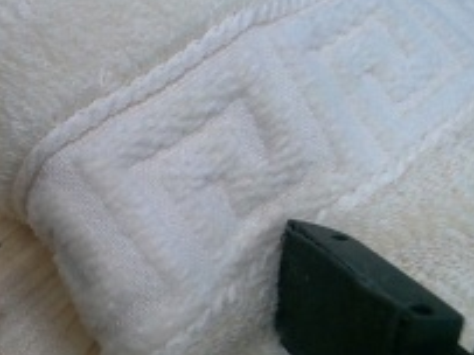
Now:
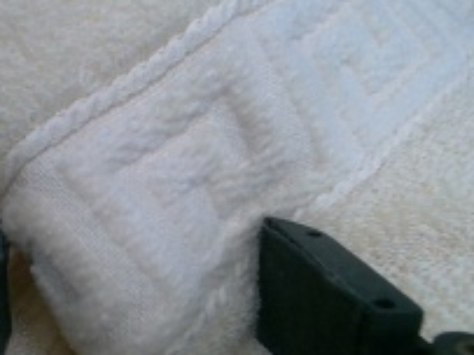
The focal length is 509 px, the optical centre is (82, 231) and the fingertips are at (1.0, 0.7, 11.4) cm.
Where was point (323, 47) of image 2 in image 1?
[343, 57]
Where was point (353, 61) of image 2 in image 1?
[377, 71]
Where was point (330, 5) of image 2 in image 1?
[353, 18]
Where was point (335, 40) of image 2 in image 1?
[356, 51]
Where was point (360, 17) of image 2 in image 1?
[386, 29]
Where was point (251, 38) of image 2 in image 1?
[267, 46]
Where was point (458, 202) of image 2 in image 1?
out of view
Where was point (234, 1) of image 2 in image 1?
[252, 11]
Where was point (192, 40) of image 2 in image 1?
[210, 45]
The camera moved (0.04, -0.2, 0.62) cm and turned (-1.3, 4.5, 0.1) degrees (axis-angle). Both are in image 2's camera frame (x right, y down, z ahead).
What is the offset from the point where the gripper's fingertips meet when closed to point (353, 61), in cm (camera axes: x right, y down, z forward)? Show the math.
Match in image 1: (377, 71)
Lens distortion: too large to triangulate
Depth by eye ≈ 13.0 cm
Right of the camera = (x − centre x) × depth ÷ focal length = (353 − 82) × 13.0 ÷ 509 = 6.9 cm
Down from the camera = (y − centre y) × depth ÷ focal length = (61 − 231) × 13.0 ÷ 509 = -4.3 cm
Offset = (right, down, depth) − fingertips = (6.9, -4.3, 13.0) − (1.0, 0.7, 11.4) = (5.9, -5.0, 1.6) cm
If I closed now, would that point be between the fingertips? no
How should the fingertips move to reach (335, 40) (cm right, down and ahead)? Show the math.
Match in image 1: (356, 51)
Lens distortion: too large to triangulate
Depth by eye ≈ 13.0 cm
Right of the camera = (x − centre x) × depth ÷ focal length = (335 − 82) × 13.0 ÷ 509 = 6.5 cm
Down from the camera = (y − centre y) × depth ÷ focal length = (40 − 231) × 13.0 ÷ 509 = -4.9 cm
Offset = (right, down, depth) − fingertips = (6.5, -4.9, 13.0) − (1.0, 0.7, 11.4) = (5.5, -5.6, 1.6) cm
If I closed now, would that point be between the fingertips? no
